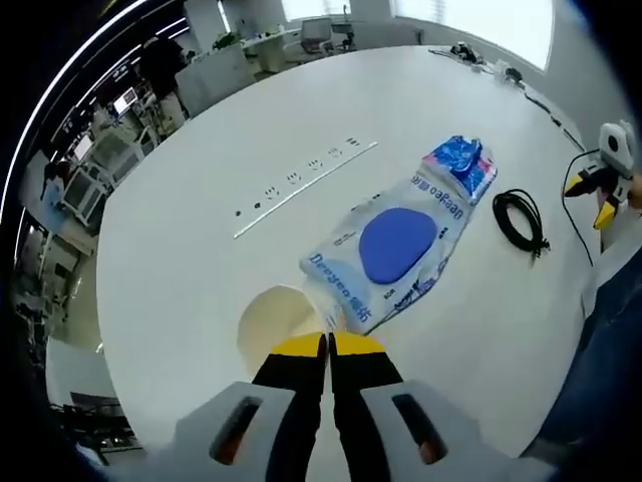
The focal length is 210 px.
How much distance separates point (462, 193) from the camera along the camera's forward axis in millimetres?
244

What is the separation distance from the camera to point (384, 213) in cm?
25.5

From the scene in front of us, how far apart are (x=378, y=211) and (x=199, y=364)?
1.015 ft

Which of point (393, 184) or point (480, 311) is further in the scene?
point (393, 184)

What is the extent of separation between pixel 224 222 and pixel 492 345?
16.10 inches

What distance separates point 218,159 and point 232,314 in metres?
0.326

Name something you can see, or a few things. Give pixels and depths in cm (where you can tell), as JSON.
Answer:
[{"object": "blue packet", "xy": [460, 167], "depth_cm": 25.9}, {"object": "white table", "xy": [202, 261], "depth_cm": 27.4}, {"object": "clear wet-wipe pack", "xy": [391, 252]}, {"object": "flush socket strip", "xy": [301, 186], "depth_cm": 31.2}, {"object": "cable", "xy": [519, 220]}]

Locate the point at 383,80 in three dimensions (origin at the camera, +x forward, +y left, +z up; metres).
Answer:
(0.484, -0.166, 0.470)

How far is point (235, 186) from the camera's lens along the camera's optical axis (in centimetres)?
33.4

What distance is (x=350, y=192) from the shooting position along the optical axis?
29.5 centimetres

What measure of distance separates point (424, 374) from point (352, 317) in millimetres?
106

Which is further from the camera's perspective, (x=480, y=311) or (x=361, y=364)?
(x=480, y=311)

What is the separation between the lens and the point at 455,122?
1.186 ft

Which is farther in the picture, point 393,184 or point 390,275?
point 393,184

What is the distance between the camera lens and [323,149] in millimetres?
347

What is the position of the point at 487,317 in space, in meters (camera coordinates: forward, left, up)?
(0.189, -0.191, -0.094)

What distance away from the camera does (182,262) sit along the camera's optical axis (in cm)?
27.8

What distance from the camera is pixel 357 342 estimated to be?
9.7 centimetres
